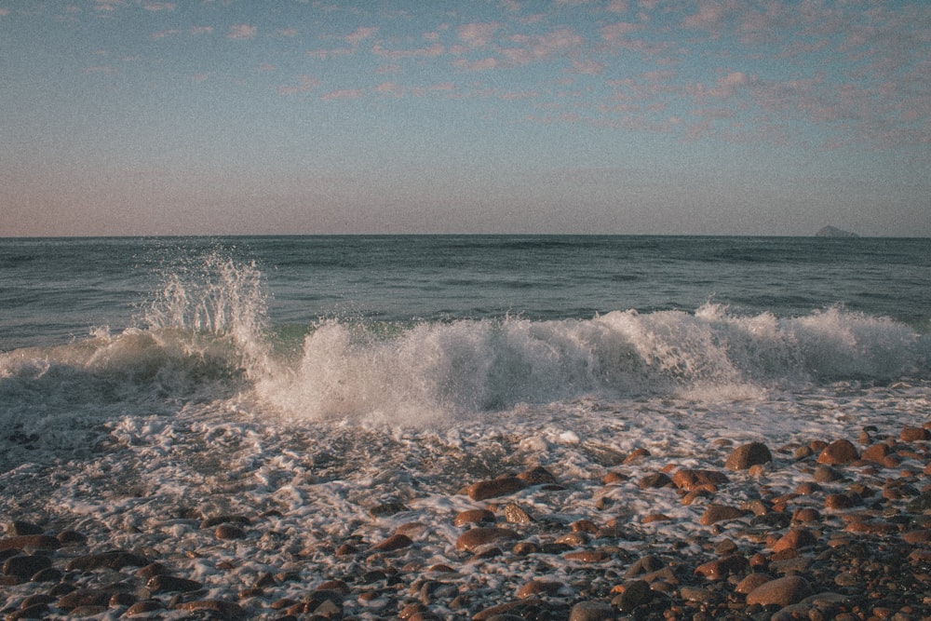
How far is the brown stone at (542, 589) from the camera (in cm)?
279.1
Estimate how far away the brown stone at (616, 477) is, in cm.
422.3
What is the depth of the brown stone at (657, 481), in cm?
409.0
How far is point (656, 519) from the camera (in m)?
3.56
